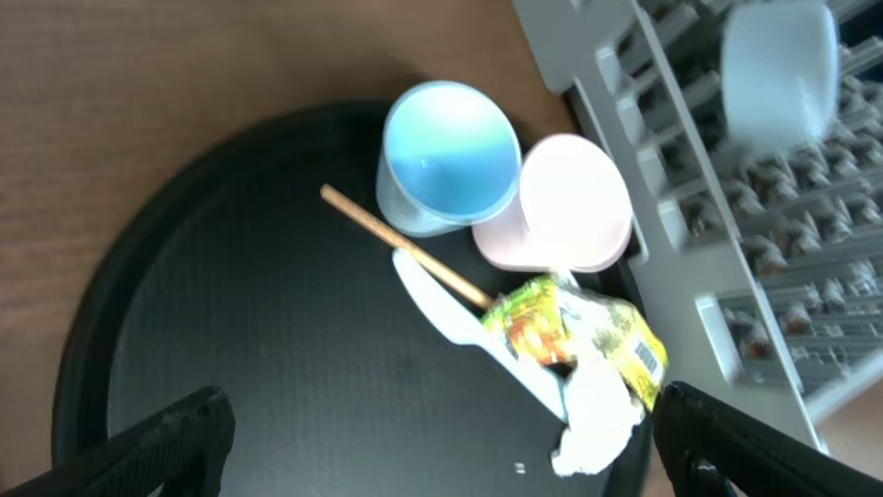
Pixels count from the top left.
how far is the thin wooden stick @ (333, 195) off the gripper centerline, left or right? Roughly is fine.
Around 3 inches to the left.
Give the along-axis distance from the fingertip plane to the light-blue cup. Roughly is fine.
8 inches along the approach axis.
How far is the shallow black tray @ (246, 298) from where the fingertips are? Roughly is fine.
8 inches.
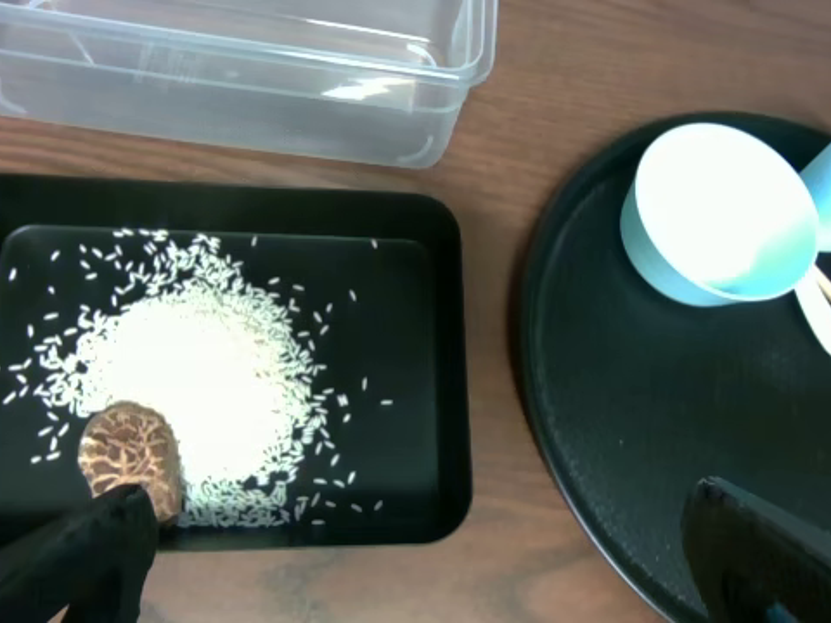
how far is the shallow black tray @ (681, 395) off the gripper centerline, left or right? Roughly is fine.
Around 6 inches to the right.
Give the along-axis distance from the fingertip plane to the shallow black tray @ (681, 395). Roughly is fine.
8 inches along the approach axis.
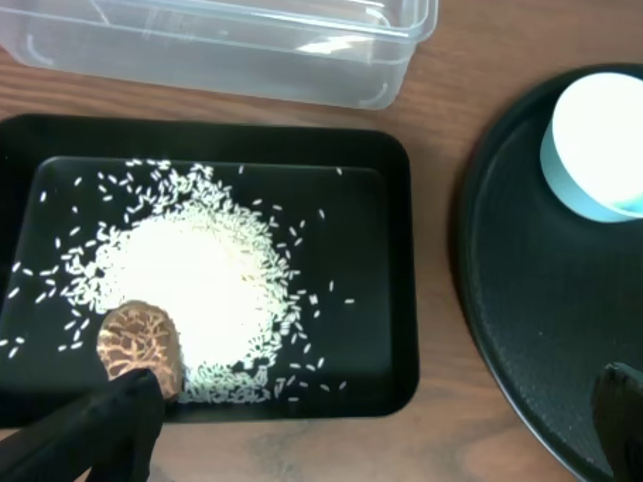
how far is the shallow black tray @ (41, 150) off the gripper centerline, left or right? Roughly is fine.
Around 9 inches to the left.
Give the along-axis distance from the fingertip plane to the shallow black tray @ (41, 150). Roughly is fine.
9 inches along the approach axis.
